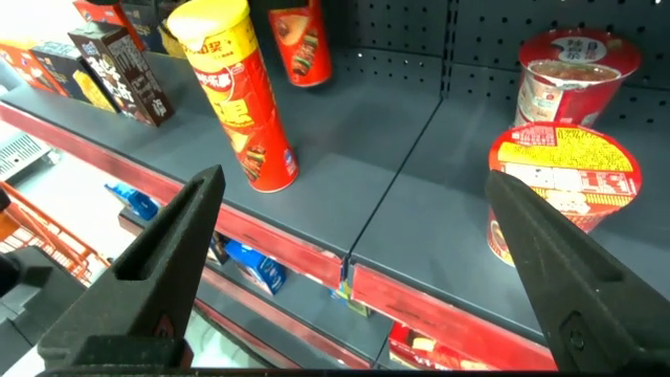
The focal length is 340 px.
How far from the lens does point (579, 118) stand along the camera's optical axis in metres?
0.363

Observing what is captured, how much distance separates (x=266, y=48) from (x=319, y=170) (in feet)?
1.013

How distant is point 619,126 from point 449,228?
0.258 meters

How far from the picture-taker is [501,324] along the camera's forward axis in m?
0.290

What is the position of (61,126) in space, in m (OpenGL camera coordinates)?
(-0.494, 0.115, -0.622)

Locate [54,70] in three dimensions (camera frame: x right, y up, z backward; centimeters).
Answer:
(-49.3, 21.0, -60.7)

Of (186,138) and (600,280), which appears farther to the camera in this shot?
(186,138)

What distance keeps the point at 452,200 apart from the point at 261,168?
216 mm

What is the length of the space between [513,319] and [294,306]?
55.1 cm

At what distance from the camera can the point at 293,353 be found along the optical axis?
3.297 ft

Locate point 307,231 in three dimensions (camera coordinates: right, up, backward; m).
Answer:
(-0.030, -0.047, -0.381)

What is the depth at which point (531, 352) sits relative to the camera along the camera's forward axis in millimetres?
277

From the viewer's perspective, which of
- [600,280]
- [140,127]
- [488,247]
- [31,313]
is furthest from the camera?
[140,127]

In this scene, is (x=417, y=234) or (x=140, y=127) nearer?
(x=417, y=234)

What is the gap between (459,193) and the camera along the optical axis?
38.2 cm

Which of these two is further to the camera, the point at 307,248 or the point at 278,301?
the point at 278,301

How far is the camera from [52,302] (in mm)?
464

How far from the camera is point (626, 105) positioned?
398mm

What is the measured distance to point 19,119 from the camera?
70.4 centimetres

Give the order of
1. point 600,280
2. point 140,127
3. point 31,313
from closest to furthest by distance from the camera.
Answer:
point 600,280 → point 31,313 → point 140,127

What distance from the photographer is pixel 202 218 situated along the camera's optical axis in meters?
0.100

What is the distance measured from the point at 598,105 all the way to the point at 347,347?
58.3cm

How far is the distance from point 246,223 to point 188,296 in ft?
1.069
